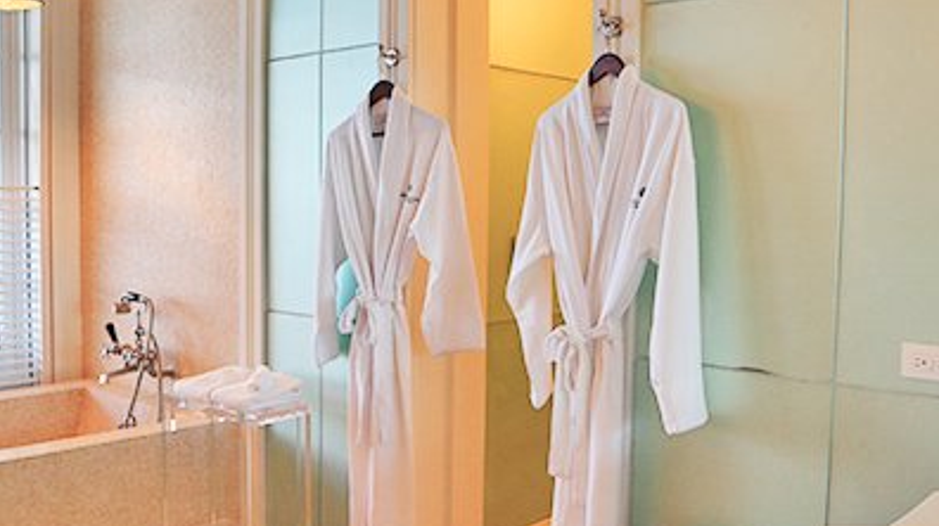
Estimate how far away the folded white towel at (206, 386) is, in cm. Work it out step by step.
Edge pixels: (170, 394), (251, 370)
Real span ~ 27.1 cm
Span in the image = sqrt((251 - 170)**2 + (394 - 370)**2) = 84 px
Focal length ~ 1030 px
Distance from the camera = focal length * real span / span in the image = 1030 * 27.1 / 84 = 332.3 cm
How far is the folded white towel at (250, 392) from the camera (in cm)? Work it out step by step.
Edge pixels: (210, 399), (301, 382)
Real span ~ 29.0 cm
Span in the image = sqrt((301 - 210)**2 + (399 - 382)**2) = 93 px
Distance from the camera = focal length * real span / span in the image = 1030 * 29.0 / 93 = 321.2 cm
